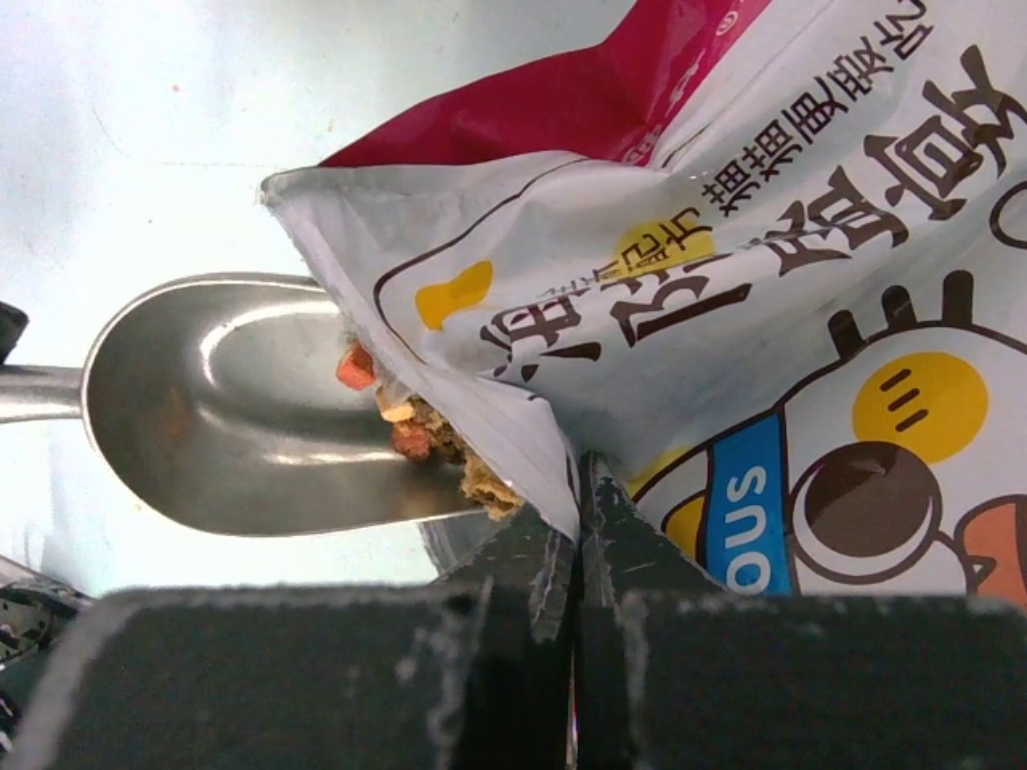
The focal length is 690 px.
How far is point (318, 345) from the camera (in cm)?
19.0
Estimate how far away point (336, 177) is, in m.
0.171
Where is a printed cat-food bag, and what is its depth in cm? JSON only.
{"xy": [981, 151], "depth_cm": 20.6}
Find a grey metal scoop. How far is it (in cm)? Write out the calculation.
Position in the image: (239, 440)
Edges: (222, 275), (222, 533)
Apparent size = 533 - 275 = 258 px
Actual size: about 7.1 cm
Distance from the camera = focal length * actual size / apparent size = 690 * 7.1 / 258 = 19.0 cm
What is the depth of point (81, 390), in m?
0.168
